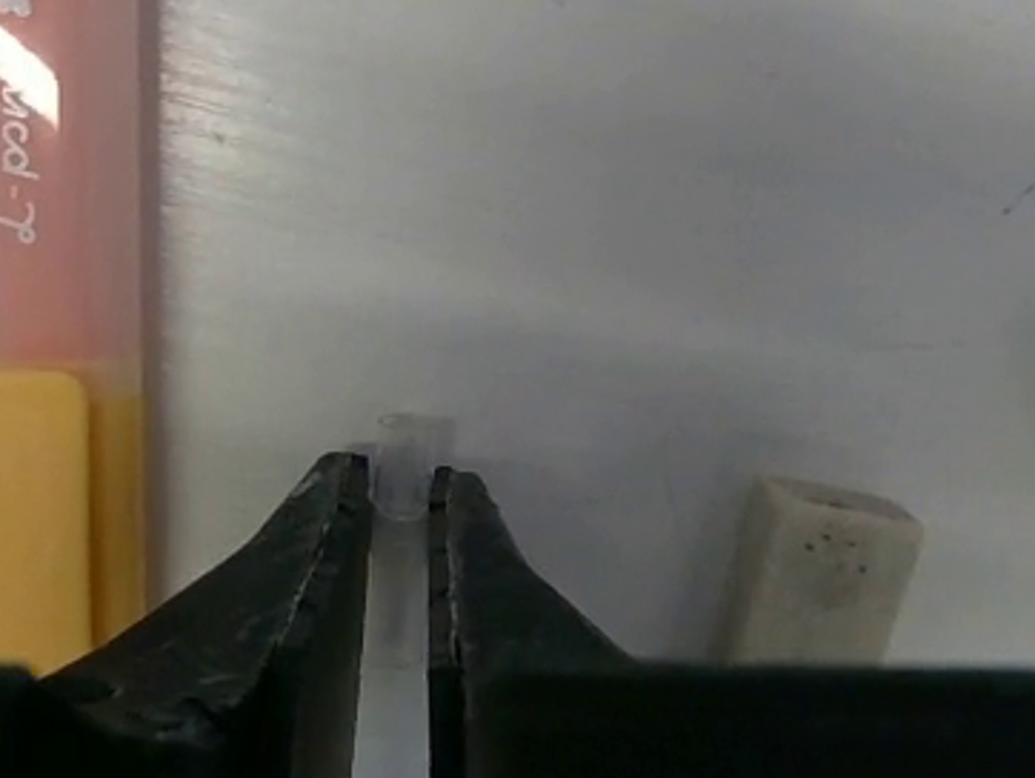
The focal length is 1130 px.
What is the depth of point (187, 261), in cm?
14.4
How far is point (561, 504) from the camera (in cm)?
15.4
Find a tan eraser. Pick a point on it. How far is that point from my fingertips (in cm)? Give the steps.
Where the fingertips would meet: at (397, 490), depth: about 14.9 cm
Tan eraser: at (827, 553), depth: about 14.7 cm
Ahead = object depth - fingertip depth = 14.7 - 14.9 = -0.2 cm
Right of the fingertips: about 5.7 cm
Down from the fingertips: about 0.8 cm
Distance = sqrt(ahead^2 + right^2 + down^2) = sqrt((-0.2)^2 + 5.7^2 + 0.8^2) = 5.8 cm
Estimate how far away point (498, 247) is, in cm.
14.6
